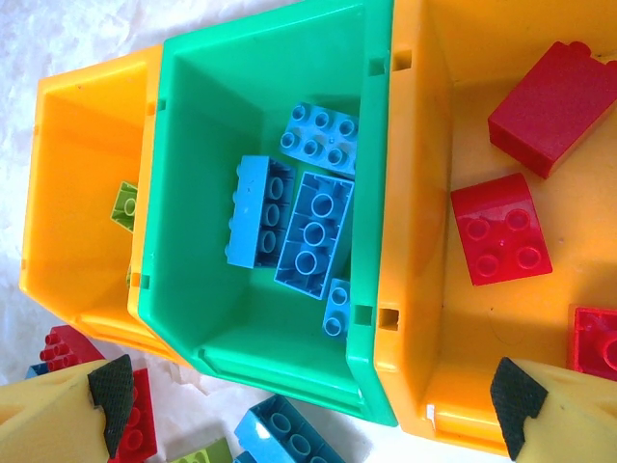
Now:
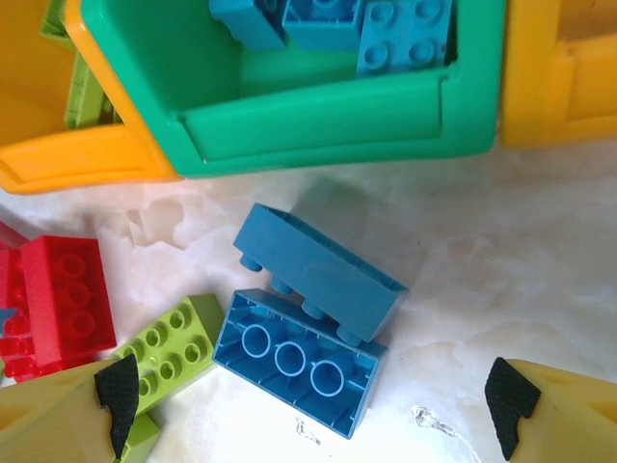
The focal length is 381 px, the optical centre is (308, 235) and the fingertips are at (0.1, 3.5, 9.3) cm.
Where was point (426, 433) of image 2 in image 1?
out of view
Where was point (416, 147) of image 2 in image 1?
[348, 411]
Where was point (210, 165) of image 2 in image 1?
[220, 376]
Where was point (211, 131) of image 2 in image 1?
[219, 362]
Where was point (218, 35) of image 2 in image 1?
[231, 269]
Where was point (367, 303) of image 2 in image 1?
out of view
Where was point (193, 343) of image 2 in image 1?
out of view
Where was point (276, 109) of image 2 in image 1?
[259, 366]
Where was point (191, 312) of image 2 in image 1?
[205, 460]
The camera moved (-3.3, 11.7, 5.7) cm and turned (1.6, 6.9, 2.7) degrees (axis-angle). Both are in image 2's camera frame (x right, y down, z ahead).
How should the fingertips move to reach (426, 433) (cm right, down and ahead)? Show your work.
Match in image 1: out of view, so can't triangulate
Estimated depth ≈ 14.5 cm
Right of the camera = (x − centre x) × depth ÷ focal length = (426 − 308) × 14.5 ÷ 381 = 4.5 cm
Down from the camera = (y − centre y) × depth ÷ focal length = (433 − 235) × 14.5 ÷ 381 = 7.5 cm
From the fingertips = (right, down, depth) − fingertips = (4.5, 7.5, 14.5) − (0.1, 3.5, 9.3) = (4.4, 4.0, 5.2) cm
Between the fingers? no
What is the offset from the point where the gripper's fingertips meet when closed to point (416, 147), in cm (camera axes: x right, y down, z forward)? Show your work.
Match in image 1: (348, 411)
Lens distortion: small
Corrected for the turn = (348, 411) rotated by (-1.6, -6.9, -2.7) degrees = (311, 422)
Disparity in y = 422 − 147 = 275 px
Pixels from centre = 422 − 235 = 187 px
Depth = (focal length × move down − pixels from centre × move ahead) ÷ disparity = (381 × 11.7 − 187 × 5.7) ÷ 275 = (4457.7 − 1065.9) ÷ 275 = 3391.8 ÷ 275 = 12.3 cm
Right of the camera = (x − centre x) × depth ÷ focal length = (416 − 308) × 12.3 ÷ 381 = 3.5 cm
Down from the camera = (y − centre y) × depth ÷ focal length = (147 − 235) × 12.3 ÷ 381 = -2.8 cm
From the fingertips = (right, down, depth) − fingertips = (3.5, -2.8, 12.3) − (0.1, 3.5, 9.3) = (3.4, -6.3, 3.0) cm
Between the fingers? no
